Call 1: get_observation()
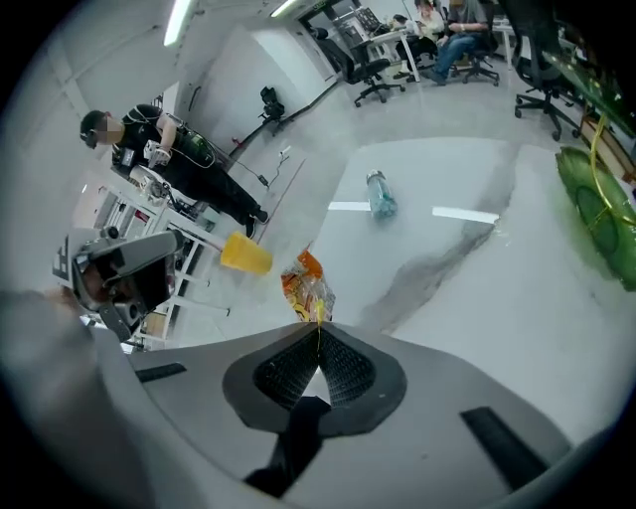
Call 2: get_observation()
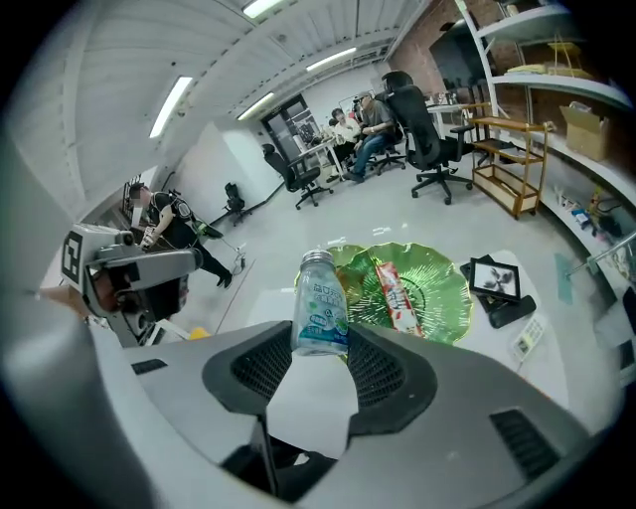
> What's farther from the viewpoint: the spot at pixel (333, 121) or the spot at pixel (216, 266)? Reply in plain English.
The spot at pixel (333, 121) is further away.
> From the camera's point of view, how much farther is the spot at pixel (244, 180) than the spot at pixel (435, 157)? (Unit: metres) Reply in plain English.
Just about 2.797 metres.
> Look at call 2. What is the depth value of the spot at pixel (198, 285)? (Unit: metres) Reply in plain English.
Around 2.273 metres.
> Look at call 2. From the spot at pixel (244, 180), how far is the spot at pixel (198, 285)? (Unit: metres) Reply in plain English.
About 2.932 metres, straight-line.
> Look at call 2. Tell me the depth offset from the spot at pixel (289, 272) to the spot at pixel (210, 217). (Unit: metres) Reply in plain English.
I'd say 3.060 metres.
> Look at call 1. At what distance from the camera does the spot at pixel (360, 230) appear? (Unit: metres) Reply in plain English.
Depth: 0.240 metres.
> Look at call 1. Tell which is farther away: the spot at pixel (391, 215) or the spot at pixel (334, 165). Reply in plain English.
The spot at pixel (334, 165), by depth.
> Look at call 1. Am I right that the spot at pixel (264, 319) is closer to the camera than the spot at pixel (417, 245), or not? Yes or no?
no
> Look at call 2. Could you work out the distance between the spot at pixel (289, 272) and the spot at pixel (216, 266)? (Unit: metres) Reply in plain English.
~1.049 metres
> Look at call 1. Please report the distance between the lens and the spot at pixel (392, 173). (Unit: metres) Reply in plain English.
Roughly 0.253 metres.
